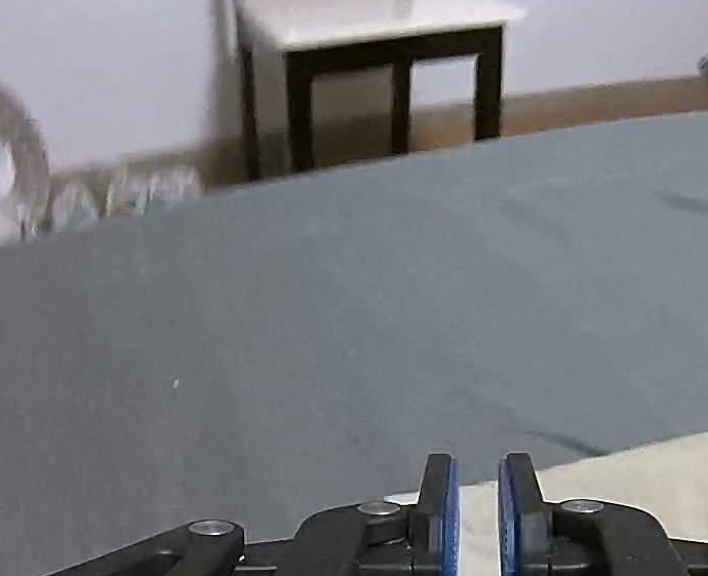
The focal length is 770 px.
Input: what's the real distance the spot at pixel x=473, y=357 to the spot at pixel x=237, y=14
Output: Estimated: 116.5 cm.
Input: In this photo, does the spot at pixel x=40, y=22 lie less than 300 cm from the point the shot was taken from?
Output: Yep.
Input: Tell me which of the spot at pixel x=473, y=357 and the spot at pixel x=285, y=473 sits nearer to the lens.
Output: Pretty sure it's the spot at pixel x=285, y=473.
Input: Is the gap between the camera and the spot at pixel x=37, y=425 smaller than 27 cm?
Output: Nope.
Input: Say the depth of the spot at pixel x=72, y=143.
Output: I'd estimate 154.6 cm.
